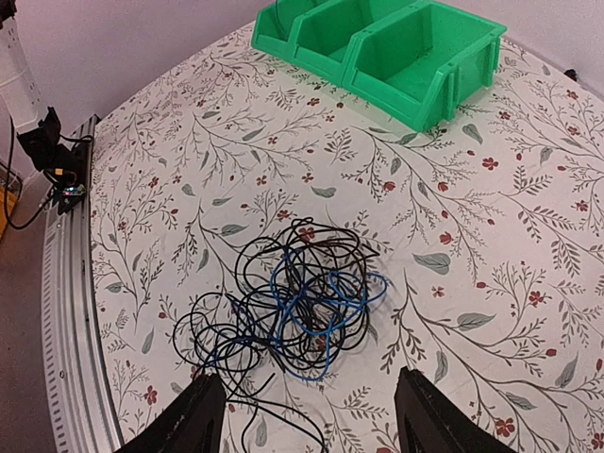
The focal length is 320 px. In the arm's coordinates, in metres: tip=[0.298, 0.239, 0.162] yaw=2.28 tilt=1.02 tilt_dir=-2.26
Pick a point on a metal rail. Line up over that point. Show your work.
Metal rail: at (66, 311)
Going straight down, the gripper lands at: (362, 394)
Error right in the image ≈ -0.391 m
Error up in the image ≈ 0.082 m
Image right, in the arm's axes = (cos(yaw), sin(yaw)) = (cos(2.28), sin(2.28)) = (-0.651, 0.759)
Image up, in the arm's axes = (-sin(yaw), cos(yaw)) = (-0.759, -0.651)
Move = error right × image right + error up × image up = -0.391 × (-0.651, 0.759) + 0.082 × (-0.759, -0.651) = (0.192, -0.350) m
New position = tip + move = (0.298, 0.239) + (0.192, -0.350) = (0.490, -0.111) m
Length of the move = √(0.192² + (-0.350)²) = 0.399 m
Lined up already (within 0.02 m)? 0.399 ≥ 0.02, so no
